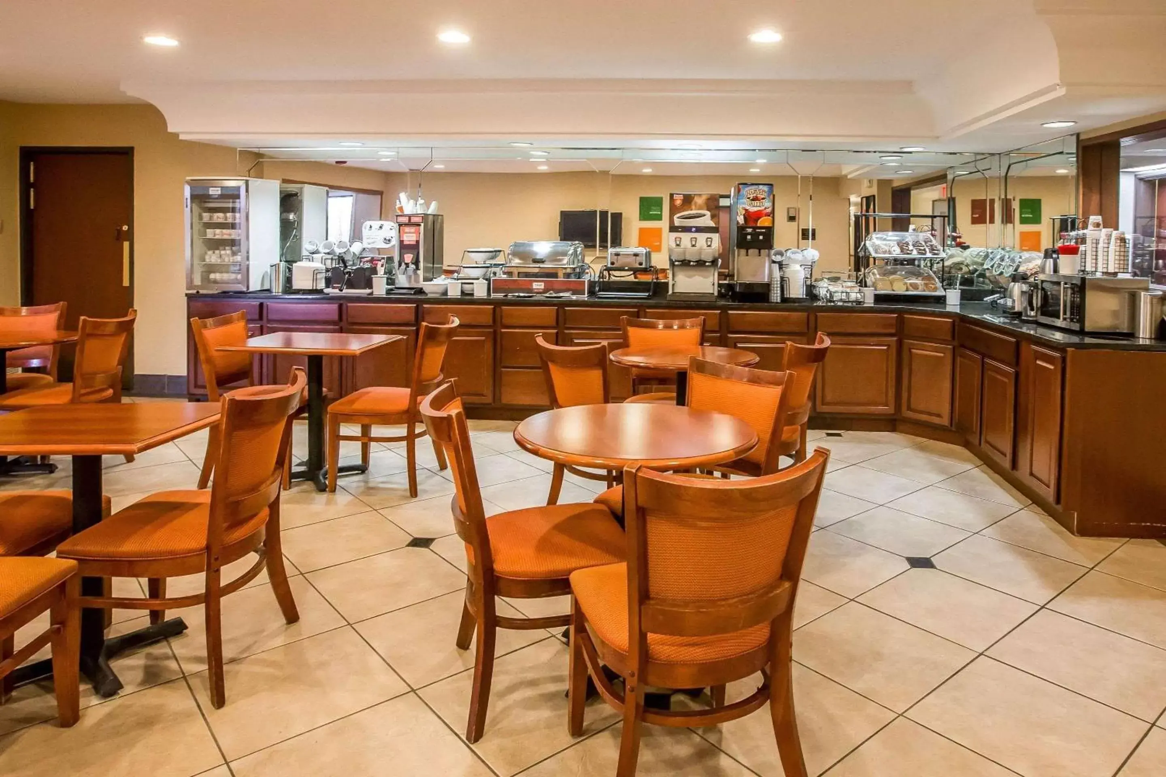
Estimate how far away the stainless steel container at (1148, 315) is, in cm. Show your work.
Endpoints: (1150, 290), (1149, 339)
True size ≈ 25.3 cm
Size in pixels = sqrt((1150 - 1149)^2 + (339 - 290)^2) = 49 px
Focal length ≈ 750 px
Depth = focal length * true size / size in pixels = 750 * 25.3 / 49 = 387.2 cm
